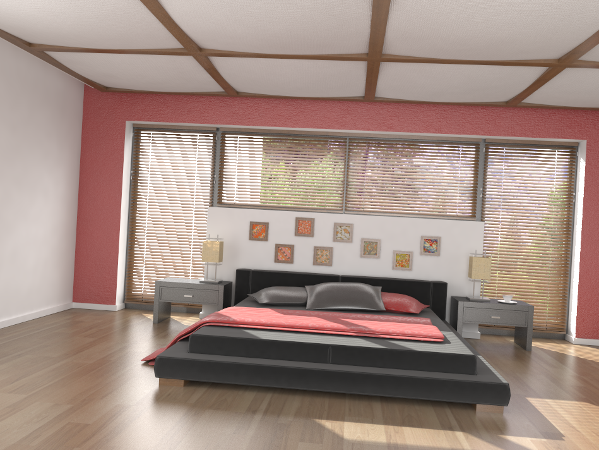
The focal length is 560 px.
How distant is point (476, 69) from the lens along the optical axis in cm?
438

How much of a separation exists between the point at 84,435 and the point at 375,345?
1.81 meters

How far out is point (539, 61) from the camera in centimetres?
414

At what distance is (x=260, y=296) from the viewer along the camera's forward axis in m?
5.19

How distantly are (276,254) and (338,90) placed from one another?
1.81 m

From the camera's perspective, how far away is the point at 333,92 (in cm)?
539

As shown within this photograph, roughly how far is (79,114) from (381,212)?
3.49 meters

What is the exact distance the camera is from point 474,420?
3.20 metres

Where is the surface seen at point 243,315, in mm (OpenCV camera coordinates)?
(-424, 679, 4226)

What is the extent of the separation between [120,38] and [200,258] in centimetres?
281

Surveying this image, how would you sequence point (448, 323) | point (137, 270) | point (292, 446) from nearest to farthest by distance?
point (292, 446) < point (448, 323) < point (137, 270)

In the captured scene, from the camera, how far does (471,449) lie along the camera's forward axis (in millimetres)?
2768

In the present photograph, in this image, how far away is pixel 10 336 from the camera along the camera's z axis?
4677 mm

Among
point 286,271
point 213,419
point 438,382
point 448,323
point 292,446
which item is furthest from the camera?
point 286,271

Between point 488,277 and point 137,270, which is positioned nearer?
point 488,277

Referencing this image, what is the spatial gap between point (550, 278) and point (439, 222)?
138cm

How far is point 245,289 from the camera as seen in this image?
227 inches

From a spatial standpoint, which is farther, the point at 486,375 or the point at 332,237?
the point at 332,237

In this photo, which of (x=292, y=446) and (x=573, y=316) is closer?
(x=292, y=446)

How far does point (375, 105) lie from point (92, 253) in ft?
11.5

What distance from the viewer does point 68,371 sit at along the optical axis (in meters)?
3.75

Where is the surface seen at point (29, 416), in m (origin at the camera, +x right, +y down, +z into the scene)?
(-1.39, 0.99, 2.89)

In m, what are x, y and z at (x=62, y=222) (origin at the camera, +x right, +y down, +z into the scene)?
(-2.51, -0.02, 5.95)
